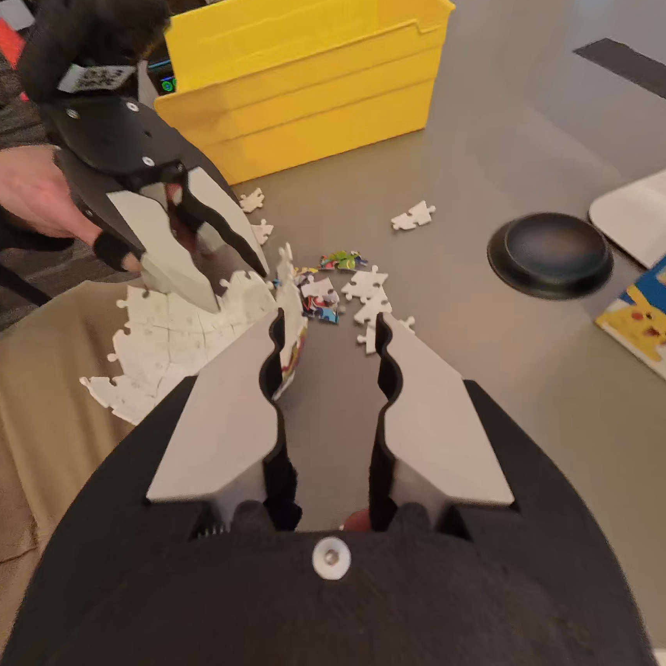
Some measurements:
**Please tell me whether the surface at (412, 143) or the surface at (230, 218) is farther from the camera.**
surface at (412, 143)

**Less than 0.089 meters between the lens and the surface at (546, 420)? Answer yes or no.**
no

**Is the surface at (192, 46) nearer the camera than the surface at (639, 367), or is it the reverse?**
surface at (639, 367)

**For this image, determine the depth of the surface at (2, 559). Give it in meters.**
0.201

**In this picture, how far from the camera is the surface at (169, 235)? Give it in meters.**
0.210

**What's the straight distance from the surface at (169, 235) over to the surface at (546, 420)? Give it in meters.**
0.275

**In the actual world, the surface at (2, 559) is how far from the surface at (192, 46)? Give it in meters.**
0.564

